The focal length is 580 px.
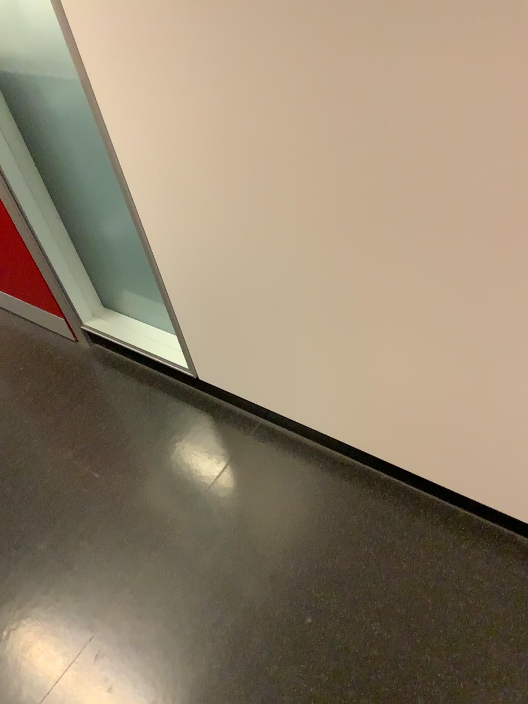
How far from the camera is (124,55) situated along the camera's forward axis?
3.02 ft

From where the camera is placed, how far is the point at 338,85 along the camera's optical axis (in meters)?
0.74

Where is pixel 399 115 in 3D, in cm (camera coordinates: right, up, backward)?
(17, 28, -72)

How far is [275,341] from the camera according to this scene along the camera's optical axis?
48.0 inches

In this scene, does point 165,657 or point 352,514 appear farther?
point 352,514

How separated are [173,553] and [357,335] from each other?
66cm

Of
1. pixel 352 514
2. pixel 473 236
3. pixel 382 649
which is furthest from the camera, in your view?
pixel 352 514

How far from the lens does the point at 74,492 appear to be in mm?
1464

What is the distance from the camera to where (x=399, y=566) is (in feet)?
3.94

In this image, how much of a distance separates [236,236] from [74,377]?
932 millimetres

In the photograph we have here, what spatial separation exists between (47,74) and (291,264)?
701 mm

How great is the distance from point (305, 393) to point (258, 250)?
0.38 metres

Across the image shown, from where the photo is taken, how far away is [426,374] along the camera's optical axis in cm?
101

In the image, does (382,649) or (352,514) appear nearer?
(382,649)

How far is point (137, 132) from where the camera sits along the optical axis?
1.02 meters

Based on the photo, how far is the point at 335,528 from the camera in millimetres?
1284

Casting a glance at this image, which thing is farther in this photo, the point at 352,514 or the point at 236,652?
the point at 352,514

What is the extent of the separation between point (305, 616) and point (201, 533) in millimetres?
302

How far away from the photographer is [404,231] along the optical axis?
83 cm

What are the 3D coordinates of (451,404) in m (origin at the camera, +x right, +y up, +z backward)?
(0.33, -0.11, -1.03)

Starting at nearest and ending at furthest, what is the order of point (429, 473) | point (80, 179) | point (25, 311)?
point (429, 473)
point (80, 179)
point (25, 311)

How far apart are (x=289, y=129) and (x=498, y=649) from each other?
38.5 inches

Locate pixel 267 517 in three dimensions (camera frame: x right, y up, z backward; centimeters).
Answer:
(1, -39, -133)
